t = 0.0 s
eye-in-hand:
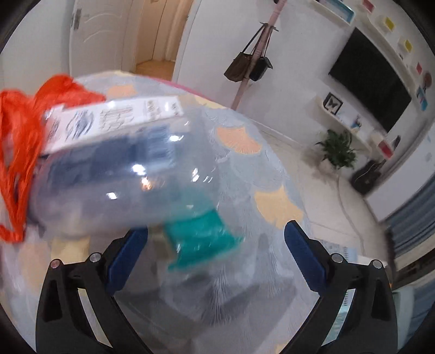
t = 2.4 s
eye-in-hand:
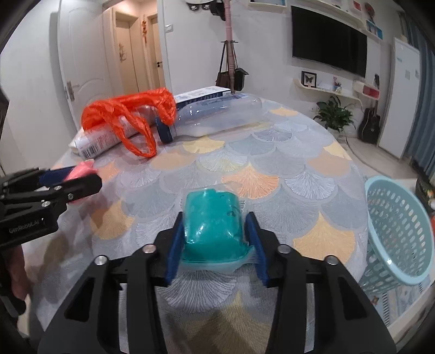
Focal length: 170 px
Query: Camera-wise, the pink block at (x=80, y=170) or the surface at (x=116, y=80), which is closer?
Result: The pink block at (x=80, y=170).
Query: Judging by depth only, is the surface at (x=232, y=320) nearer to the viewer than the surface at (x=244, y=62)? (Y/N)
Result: Y.
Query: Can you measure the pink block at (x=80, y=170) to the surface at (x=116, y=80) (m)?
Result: 2.285 metres.
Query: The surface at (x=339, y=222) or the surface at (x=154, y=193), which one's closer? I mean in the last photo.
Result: The surface at (x=339, y=222).
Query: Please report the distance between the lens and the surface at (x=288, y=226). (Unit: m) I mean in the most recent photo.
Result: 0.118 metres.
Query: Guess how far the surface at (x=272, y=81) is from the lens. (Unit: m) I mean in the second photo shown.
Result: 1.466 metres.
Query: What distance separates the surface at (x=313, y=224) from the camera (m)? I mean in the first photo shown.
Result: 1.140 metres.
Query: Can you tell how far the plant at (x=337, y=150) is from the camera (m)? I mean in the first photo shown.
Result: 1.346 metres.
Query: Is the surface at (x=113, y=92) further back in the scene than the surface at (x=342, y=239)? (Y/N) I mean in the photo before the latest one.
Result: N.
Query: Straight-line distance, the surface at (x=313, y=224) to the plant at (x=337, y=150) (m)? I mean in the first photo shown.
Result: 0.804 metres.
